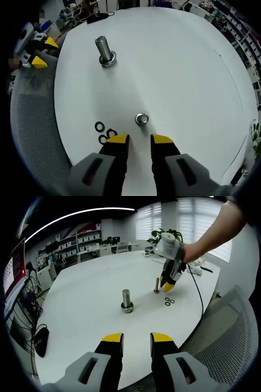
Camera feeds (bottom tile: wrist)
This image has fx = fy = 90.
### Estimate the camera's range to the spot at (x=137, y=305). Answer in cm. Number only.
28

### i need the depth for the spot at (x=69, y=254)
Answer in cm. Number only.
335

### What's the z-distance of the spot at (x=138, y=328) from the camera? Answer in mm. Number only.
212

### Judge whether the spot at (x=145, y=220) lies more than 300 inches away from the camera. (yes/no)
No.

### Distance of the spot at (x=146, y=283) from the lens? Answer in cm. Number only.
39

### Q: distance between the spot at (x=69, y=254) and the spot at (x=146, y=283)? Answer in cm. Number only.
527

